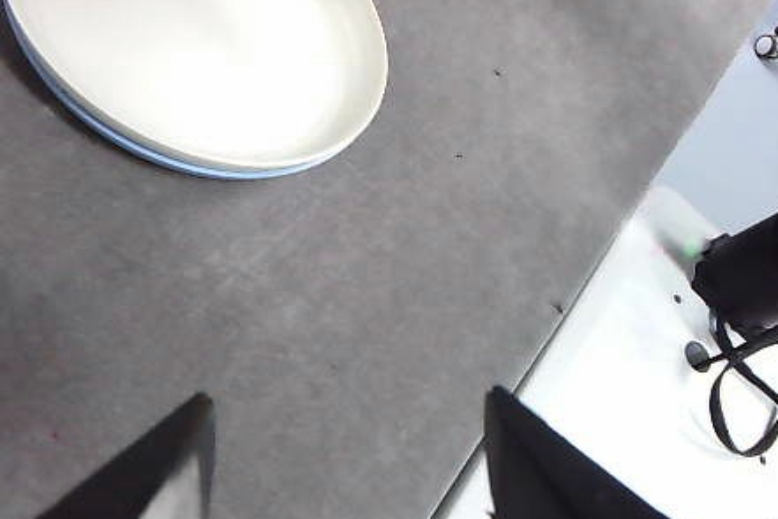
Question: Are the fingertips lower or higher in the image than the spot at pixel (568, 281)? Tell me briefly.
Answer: In the image, the fingertips appear lower than the spot at pixel (568, 281).

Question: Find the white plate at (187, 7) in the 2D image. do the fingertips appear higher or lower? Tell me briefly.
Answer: The fingertips are lower in the 2D image.

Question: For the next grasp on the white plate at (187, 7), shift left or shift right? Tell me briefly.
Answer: Hmm, left.

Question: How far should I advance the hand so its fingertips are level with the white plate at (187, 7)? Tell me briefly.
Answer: Something like 33.7 cm.

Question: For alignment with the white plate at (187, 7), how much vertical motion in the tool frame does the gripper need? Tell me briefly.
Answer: About 2.8 cm up.

